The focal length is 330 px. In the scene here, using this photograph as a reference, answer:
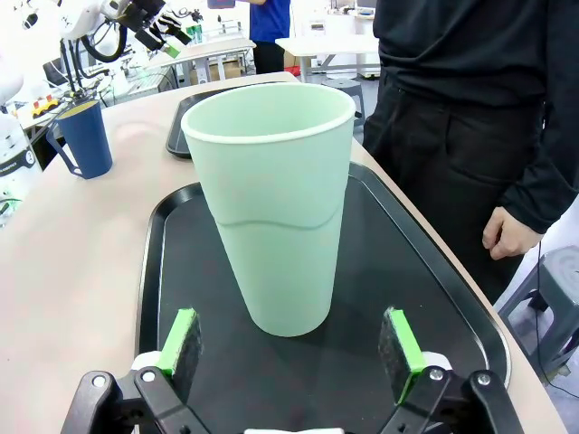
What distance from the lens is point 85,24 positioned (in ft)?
1.68

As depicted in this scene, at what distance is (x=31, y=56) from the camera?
272.6cm

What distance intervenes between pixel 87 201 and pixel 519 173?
24.58 inches

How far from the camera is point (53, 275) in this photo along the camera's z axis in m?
0.31

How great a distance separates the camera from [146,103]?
790 millimetres

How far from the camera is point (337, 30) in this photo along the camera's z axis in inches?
139.08

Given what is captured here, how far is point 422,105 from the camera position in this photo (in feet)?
1.41

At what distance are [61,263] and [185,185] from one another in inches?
7.26

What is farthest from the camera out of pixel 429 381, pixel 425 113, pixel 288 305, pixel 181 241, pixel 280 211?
pixel 425 113

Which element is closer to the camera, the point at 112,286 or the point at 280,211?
the point at 280,211

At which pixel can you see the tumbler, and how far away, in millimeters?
[275, 208], 151 millimeters

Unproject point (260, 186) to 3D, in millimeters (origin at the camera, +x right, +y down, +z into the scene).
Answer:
(-13, -16, 143)

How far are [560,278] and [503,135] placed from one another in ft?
2.33

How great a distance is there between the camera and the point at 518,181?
370mm

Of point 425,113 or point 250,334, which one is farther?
point 425,113

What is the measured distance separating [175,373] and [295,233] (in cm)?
9.2

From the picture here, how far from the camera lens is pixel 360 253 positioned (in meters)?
0.30

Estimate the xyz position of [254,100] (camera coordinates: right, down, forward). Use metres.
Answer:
(-0.022, -0.074, 0.187)
